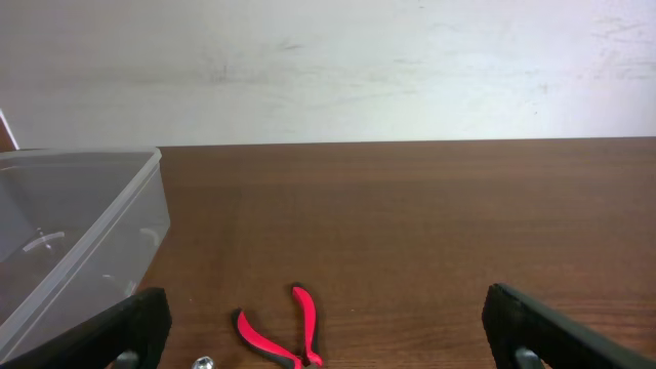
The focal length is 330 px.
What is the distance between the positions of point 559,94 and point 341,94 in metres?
0.395

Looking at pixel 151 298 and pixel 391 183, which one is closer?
pixel 151 298

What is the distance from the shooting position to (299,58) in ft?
1.826

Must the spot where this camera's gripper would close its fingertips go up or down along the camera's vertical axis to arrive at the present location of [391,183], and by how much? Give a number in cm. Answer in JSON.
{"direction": "up", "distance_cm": 3.6}

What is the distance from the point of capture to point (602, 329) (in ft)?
0.915

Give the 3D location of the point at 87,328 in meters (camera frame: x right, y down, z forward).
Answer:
(-0.049, 0.029, 0.068)

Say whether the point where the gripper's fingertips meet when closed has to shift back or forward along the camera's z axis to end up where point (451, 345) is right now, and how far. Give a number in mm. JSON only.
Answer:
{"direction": "forward", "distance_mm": 172}

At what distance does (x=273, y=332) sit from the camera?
27.9 centimetres

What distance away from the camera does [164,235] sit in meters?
0.392

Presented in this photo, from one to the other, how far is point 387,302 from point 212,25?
0.490m

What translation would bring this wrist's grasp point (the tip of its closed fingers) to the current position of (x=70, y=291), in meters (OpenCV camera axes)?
(-0.171, 0.037, 0.124)

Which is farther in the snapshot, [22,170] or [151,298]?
[22,170]

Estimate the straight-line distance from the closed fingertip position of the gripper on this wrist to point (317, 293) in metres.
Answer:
0.230

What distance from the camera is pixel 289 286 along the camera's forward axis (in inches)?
12.69

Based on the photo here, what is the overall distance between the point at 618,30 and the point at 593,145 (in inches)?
7.64

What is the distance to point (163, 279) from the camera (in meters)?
0.332

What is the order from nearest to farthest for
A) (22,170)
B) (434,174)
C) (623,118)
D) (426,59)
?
(22,170)
(434,174)
(426,59)
(623,118)

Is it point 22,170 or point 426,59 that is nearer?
point 22,170

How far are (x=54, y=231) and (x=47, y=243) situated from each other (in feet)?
0.076

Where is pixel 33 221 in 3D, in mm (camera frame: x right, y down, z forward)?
(-358, 45, 400)

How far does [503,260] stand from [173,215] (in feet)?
1.296

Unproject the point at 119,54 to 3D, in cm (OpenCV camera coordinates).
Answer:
(-34.7, -21.6, 54.7)

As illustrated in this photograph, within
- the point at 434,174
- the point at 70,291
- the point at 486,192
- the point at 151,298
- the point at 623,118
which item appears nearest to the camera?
the point at 151,298

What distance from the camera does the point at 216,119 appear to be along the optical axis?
0.605m

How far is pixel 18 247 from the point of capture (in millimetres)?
374

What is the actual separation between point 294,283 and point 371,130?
37.5cm

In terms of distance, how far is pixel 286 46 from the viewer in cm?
54.6
